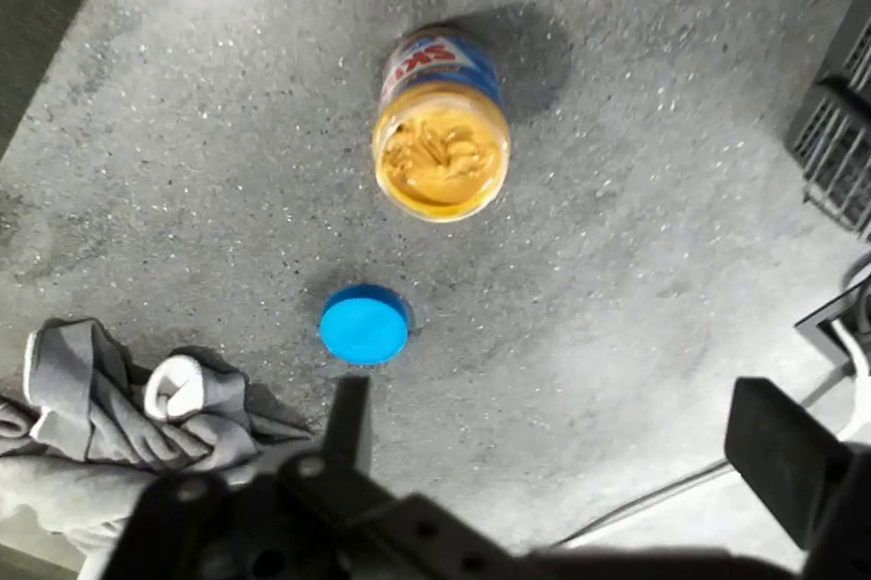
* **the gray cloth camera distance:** 58 centimeters
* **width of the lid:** 8 centimeters
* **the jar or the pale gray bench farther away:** The pale gray bench
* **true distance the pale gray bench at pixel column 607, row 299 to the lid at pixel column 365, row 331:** 20 centimeters
